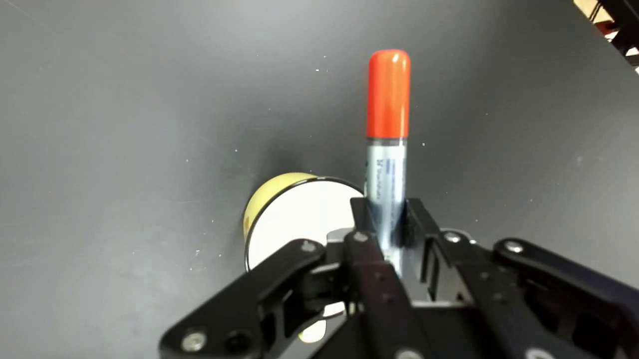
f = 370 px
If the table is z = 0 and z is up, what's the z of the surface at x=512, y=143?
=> around 0.0 centimeters
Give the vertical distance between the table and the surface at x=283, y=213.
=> around 8.8 centimeters
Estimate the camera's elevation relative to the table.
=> around 30.6 centimeters
